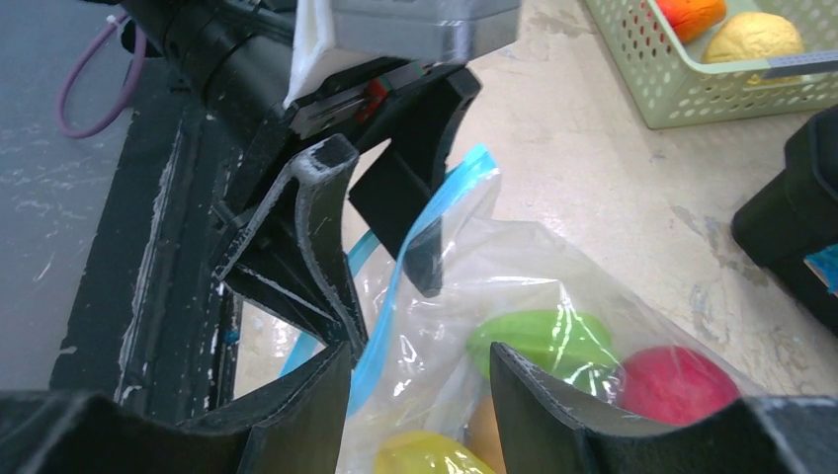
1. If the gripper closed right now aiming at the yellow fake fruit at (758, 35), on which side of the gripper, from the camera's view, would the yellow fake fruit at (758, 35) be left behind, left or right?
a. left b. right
b
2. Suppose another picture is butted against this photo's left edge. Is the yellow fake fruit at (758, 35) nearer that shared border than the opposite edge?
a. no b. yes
a
